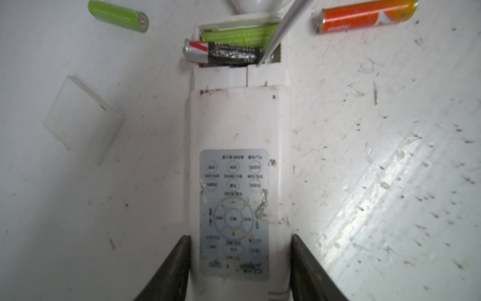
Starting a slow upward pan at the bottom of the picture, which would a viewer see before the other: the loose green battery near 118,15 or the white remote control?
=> the white remote control
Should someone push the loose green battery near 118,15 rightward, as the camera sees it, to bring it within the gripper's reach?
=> yes
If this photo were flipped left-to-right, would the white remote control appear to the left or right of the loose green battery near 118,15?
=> left
